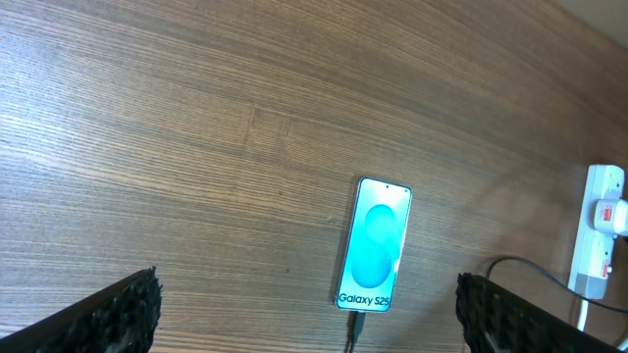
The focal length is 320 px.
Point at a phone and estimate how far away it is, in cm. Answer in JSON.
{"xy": [385, 197], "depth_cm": 36.0}
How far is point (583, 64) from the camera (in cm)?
50.2
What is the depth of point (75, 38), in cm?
26.3
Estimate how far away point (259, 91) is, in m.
0.318
